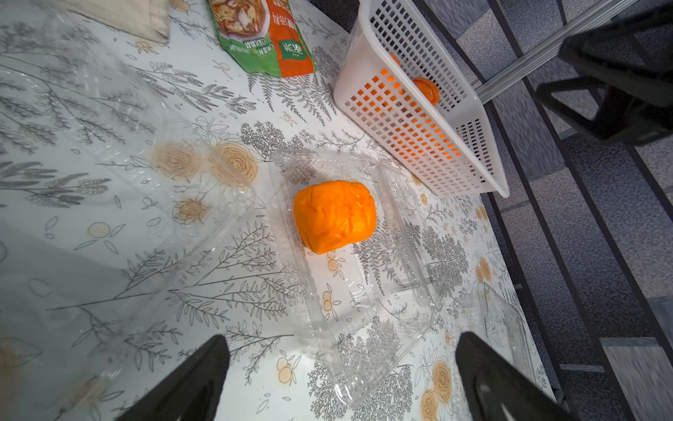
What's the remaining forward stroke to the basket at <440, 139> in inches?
10.5 inches

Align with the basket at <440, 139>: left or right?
Right

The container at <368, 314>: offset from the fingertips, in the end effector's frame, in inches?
Right by 1.2 inches / down by 4.6 inches / forward by 4.4 inches

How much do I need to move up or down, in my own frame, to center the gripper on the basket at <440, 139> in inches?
Up by 0.9 inches

